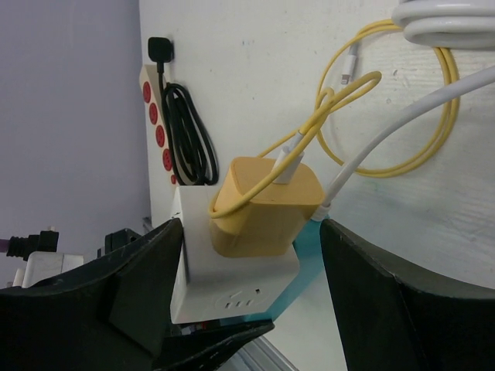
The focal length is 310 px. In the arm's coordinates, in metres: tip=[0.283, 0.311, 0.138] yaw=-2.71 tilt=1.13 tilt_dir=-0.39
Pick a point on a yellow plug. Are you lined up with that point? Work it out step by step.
Yellow plug: pixel (267, 205)
Where the gripper would land if lowered vertically: (250, 226)
Offset right in the picture ≈ 0.027 m
Offset up in the picture ≈ 0.016 m
Picture right, in the arm's axes = (cos(yaw), sin(yaw)) = (cos(-2.71), sin(-2.71)) = (-0.908, -0.418)
Picture up, in the arm's axes = (-sin(yaw), cos(yaw)) = (0.418, -0.908)
Move = offset right × picture right + offset up × picture up = 0.027 × (-0.908, -0.418) + 0.016 × (0.418, -0.908) = (-0.018, -0.026) m
Goal = tip + move = (0.283, 0.311) + (-0.018, -0.026) = (0.265, 0.285) m
Distance to move = √((-0.018)² + (-0.026)²) = 0.032 m
Lined up (within 0.02 m)? 0.032 ≥ 0.02, so no
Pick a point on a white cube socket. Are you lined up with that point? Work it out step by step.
White cube socket: pixel (232, 282)
Where the gripper would land if lowered vertically: (250, 226)
Offset right in the picture ≈ 0.003 m
Offset up in the picture ≈ -0.025 m
Picture right, in the arm's axes = (cos(yaw), sin(yaw)) = (cos(-2.71), sin(-2.71)) = (-0.908, -0.418)
Picture up, in the arm's axes = (-sin(yaw), cos(yaw)) = (0.418, -0.908)
Move = offset right × picture right + offset up × picture up = 0.003 × (-0.908, -0.418) + (-0.025) × (0.418, -0.908) = (-0.013, 0.021) m
Goal = tip + move = (0.283, 0.311) + (-0.013, 0.021) = (0.270, 0.332) m
Distance to move = √((-0.013)² + 0.021²) = 0.025 m
Lined up (within 0.02 m)? 0.025 ≥ 0.02, so no
